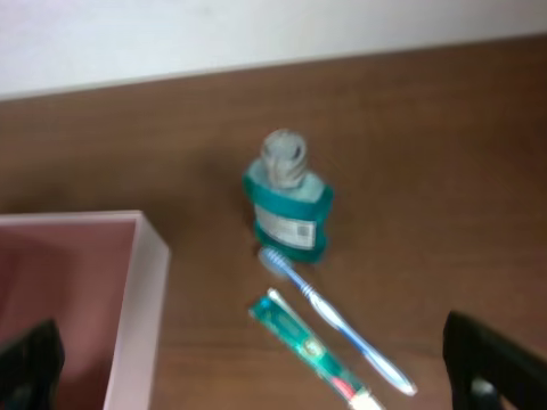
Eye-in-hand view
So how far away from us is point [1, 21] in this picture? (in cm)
46.9 cm
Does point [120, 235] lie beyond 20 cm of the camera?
yes
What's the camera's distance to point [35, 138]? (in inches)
21.0 in
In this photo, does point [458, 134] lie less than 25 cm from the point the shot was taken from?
no
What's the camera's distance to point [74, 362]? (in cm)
36.7 cm
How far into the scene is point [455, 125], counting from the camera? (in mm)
493 mm
